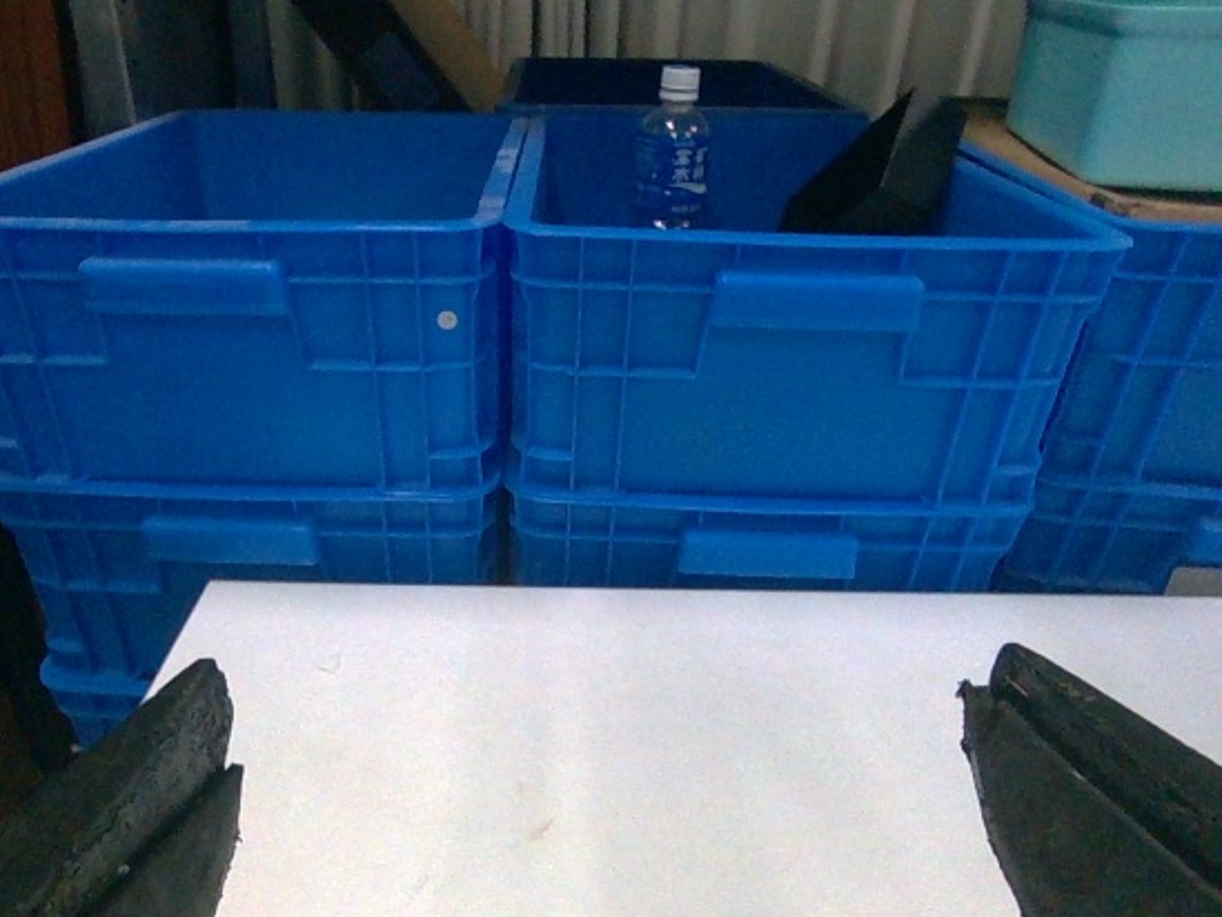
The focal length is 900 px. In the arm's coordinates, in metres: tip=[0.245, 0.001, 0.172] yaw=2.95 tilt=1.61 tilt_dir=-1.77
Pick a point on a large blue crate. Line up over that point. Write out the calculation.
Large blue crate: at (735, 357)
Going straight down, the gripper lands: below the picture
Offset right in the picture: about 0.103 m
Offset up in the picture: about 0.374 m
Picture right, in the arm's axes = (cos(yaw), sin(yaw)) = (cos(2.95), sin(2.95)) = (-0.982, 0.190)
Picture up, in the arm's axes = (-sin(yaw), cos(yaw)) = (-0.190, -0.982)
Move = offset right * picture right + offset up * picture up = 0.103 * (-0.982, 0.190) + 0.374 * (-0.190, -0.982) = (-0.172, -0.348) m
New position = tip + move = (0.245, 0.001) + (-0.172, -0.348) = (0.073, -0.347) m
Distance to move = sqrt((-0.172)^2 + (-0.348)^2) = 0.388 m
Lined up before the move (within 0.02 m)? 0.388 >= 0.02, so no
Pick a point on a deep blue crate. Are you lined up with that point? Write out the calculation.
Deep blue crate: at (577, 537)
Going straight down, the gripper lands: below the picture
Offset right in the picture: about 0.021 m
Offset up in the picture: about 0.383 m
Picture right, in the arm's axes = (cos(yaw), sin(yaw)) = (cos(2.95), sin(2.95)) = (-0.982, 0.190)
Picture up, in the arm's axes = (-sin(yaw), cos(yaw)) = (-0.190, -0.982)
Move = offset right * picture right + offset up * picture up = 0.021 * (-0.982, 0.190) + 0.383 * (-0.190, -0.982) = (-0.093, -0.372) m
New position = tip + move = (0.245, 0.001) + (-0.093, -0.372) = (0.152, -0.371) m
Distance to move = sqrt((-0.093)^2 + (-0.372)^2) = 0.383 m
Lined up (within 0.02 m)? 0.383 >= 0.02, so no
